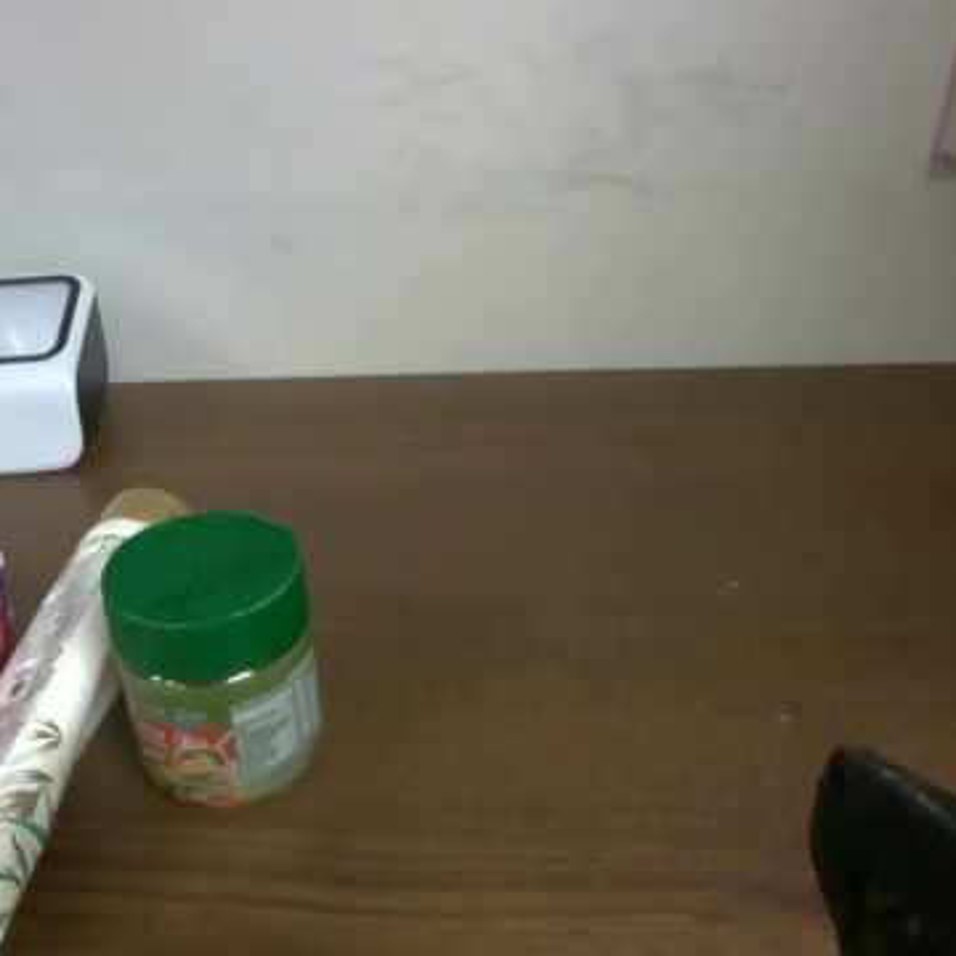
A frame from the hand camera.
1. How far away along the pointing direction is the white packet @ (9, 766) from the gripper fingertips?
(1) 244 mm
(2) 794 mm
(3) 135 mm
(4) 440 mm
(3)
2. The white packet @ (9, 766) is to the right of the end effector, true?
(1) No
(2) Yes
(1)
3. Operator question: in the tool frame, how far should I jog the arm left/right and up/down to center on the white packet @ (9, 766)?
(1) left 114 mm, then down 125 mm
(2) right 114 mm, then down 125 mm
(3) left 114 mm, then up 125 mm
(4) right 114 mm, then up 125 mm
(1)
